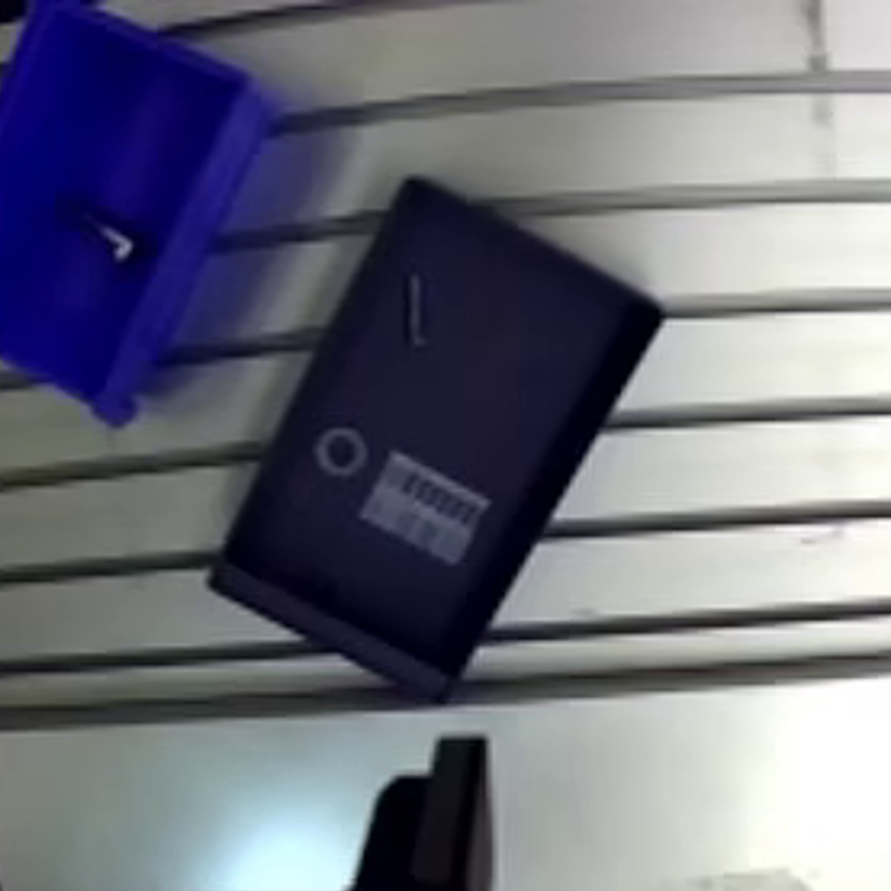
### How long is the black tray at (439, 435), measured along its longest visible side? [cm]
~21 cm.

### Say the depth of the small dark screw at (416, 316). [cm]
~53 cm.

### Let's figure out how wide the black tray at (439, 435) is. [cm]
~13 cm.

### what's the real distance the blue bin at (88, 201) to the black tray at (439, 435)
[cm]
~20 cm.

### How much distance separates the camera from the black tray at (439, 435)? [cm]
~55 cm.

